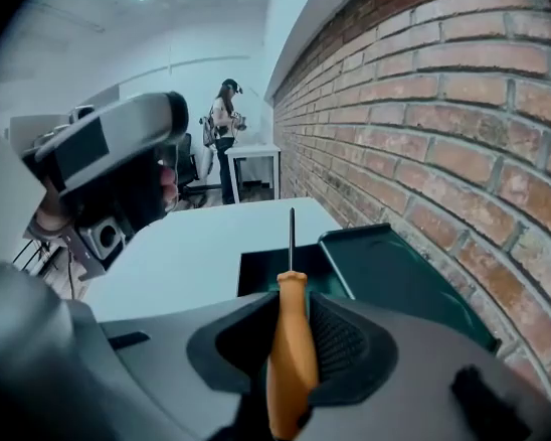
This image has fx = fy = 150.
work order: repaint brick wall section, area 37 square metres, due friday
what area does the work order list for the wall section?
37 square metres
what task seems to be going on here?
a gripper seems to be putting a screwdriver into an open box on the table, or taking it out.
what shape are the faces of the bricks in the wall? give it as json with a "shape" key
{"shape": "rectangle"}
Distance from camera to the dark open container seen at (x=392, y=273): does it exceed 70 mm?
yep
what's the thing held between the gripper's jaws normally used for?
it's normally used for turning screws to tighten or loosen them.
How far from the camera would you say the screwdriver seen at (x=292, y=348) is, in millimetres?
Approximately 73 mm.
